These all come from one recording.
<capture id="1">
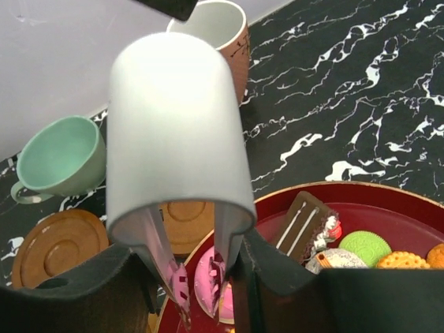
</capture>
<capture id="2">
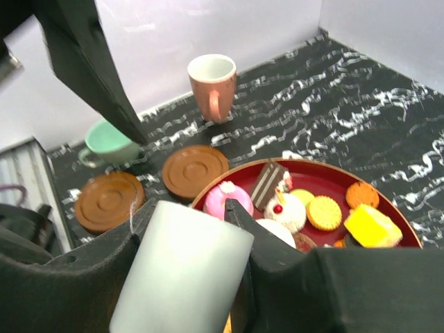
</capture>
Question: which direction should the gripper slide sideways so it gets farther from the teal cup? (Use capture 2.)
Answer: Right.

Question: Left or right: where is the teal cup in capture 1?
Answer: Left.

